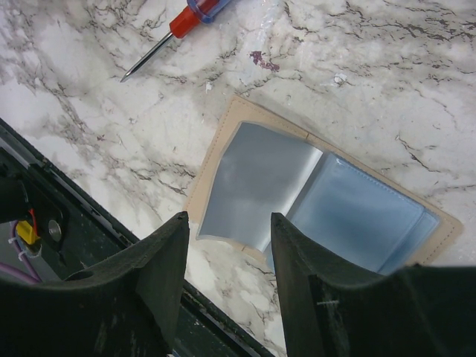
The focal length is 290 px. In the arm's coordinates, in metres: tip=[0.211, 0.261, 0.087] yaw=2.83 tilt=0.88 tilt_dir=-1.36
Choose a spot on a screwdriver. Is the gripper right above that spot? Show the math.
Screwdriver: pixel (198, 11)
Spot straight below the gripper: (280, 197)
Gap right in the picture ≈ -0.054 m
Gap up in the picture ≈ 0.129 m
Picture right, in the arm's axes = (cos(yaw), sin(yaw)) = (cos(2.83), sin(2.83)) = (-0.952, 0.307)
Picture up, in the arm's axes = (-sin(yaw), cos(yaw)) = (-0.307, -0.952)
Move = gap right × picture right + gap up × picture up = -0.054 × (-0.952, 0.307) + 0.129 × (-0.307, -0.952) = (0.012, -0.139) m
Target = tip + move = (0.211, 0.261) + (0.012, -0.139) = (0.223, 0.122) m
Length of the move = √(0.012² + (-0.139)²) = 0.140 m
Lined up (within 0.02 m)? 0.140 ≥ 0.02, so no
